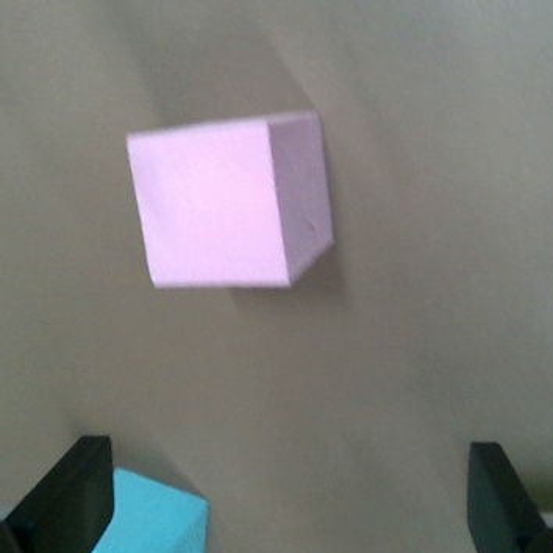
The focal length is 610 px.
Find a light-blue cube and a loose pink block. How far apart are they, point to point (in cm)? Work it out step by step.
Light-blue cube: pixel (144, 550), depth ≈ 30.8 cm
Loose pink block: pixel (228, 199), depth ≈ 22.7 cm
Offset in the image plane ≈ 18.3 cm
Depth offset = 30.8 - 22.7 = 8.1 cm
Distance = √(offset in the image plane² + depth offset²) = √(18.3² + 8.1²) = 20.0 cm
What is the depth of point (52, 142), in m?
0.32
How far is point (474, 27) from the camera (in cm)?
24.5
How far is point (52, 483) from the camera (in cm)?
12.5
